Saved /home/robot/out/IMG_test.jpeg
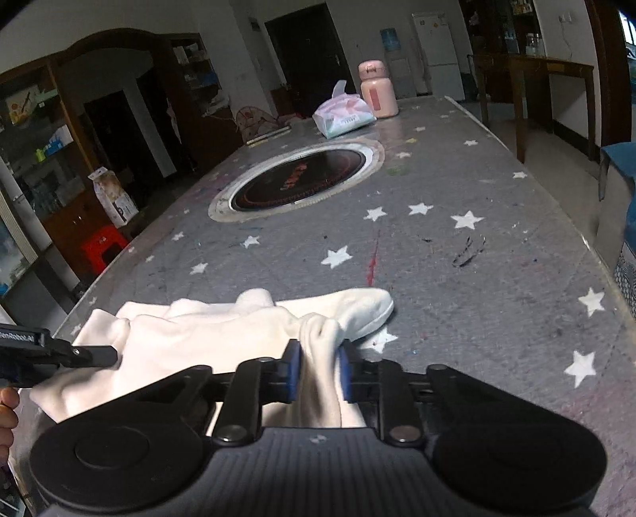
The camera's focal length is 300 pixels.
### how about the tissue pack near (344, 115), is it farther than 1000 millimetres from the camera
Nope

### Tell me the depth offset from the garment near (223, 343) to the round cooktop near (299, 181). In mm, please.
~286 millimetres

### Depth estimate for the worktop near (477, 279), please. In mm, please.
~187 millimetres

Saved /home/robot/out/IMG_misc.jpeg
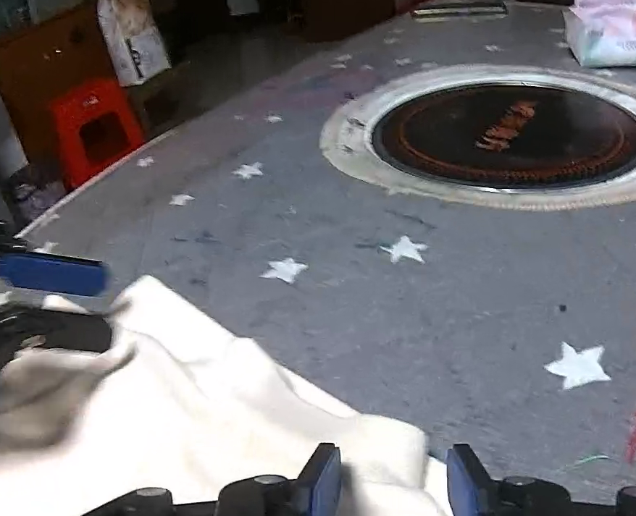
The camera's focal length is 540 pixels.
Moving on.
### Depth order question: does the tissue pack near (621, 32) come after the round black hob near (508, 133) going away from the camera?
Yep

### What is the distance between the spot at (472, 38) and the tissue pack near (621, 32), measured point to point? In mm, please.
~227 millimetres

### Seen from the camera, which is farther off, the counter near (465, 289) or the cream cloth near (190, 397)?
The counter

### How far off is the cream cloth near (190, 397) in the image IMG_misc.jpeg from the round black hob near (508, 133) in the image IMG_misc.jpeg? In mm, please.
~332 millimetres

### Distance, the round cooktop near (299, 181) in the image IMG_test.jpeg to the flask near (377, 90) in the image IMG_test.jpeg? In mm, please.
~364 millimetres

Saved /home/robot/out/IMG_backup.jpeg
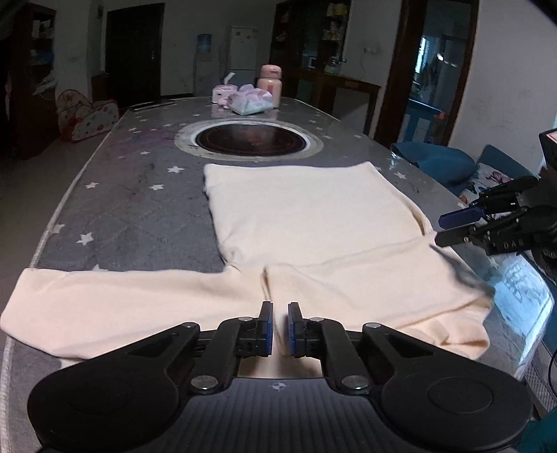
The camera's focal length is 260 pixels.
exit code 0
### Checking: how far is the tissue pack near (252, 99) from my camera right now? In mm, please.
~649 millimetres

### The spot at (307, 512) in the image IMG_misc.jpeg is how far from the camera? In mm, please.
~89 millimetres

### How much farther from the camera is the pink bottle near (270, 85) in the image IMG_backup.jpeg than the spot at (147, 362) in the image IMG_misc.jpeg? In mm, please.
483 millimetres

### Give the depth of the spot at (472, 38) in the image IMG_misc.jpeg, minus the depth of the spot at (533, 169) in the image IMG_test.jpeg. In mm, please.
-849 millimetres

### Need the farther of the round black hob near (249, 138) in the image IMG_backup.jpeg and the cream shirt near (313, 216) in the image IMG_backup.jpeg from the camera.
The round black hob

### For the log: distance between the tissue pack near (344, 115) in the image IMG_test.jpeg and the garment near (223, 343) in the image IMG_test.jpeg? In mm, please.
~576 millimetres

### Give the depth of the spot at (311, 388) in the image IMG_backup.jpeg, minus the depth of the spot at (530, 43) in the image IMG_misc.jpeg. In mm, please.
-563 millimetres

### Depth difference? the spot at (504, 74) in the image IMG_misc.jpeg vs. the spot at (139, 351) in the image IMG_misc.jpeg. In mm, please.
~290 millimetres

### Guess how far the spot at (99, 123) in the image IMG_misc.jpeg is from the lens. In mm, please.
~1909 millimetres

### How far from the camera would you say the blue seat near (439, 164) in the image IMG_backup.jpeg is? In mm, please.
~1158 millimetres

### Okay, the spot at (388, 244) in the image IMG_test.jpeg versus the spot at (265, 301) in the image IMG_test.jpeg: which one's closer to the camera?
The spot at (265, 301) in the image IMG_test.jpeg

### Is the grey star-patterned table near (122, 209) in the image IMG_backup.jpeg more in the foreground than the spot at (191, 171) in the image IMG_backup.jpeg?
Yep

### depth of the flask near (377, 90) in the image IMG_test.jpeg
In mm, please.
~594 millimetres

